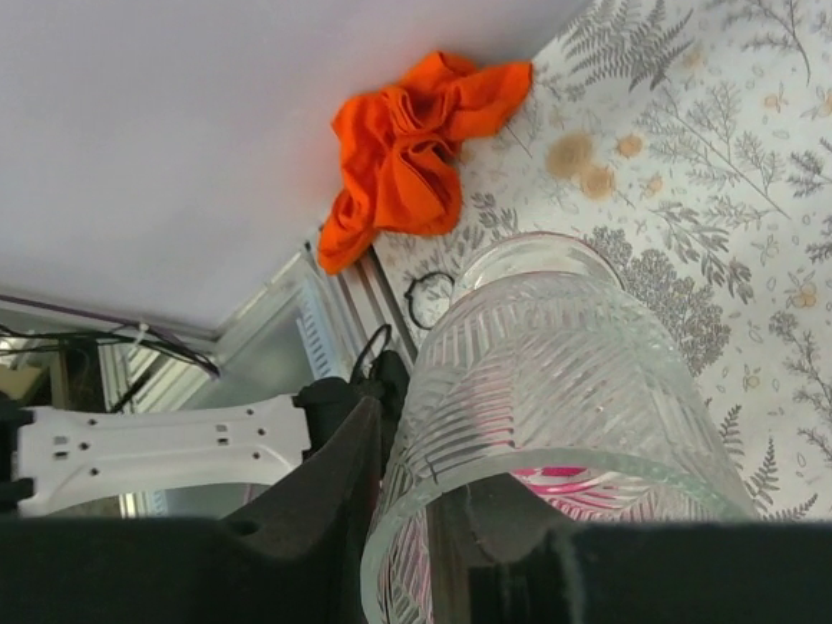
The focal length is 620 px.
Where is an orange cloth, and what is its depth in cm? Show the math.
Pixel: (403, 125)
Edges: (341, 268), (458, 56)
Apparent size = √((458 - 341)² + (268 - 56)²) = 242 px
Actual size ≈ 24.9 cm
Distance from the camera = focal length · actual size / apparent size = 620 · 24.9 / 242 = 63.8 cm
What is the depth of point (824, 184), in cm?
42.6
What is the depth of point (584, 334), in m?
0.117
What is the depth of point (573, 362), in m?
0.109
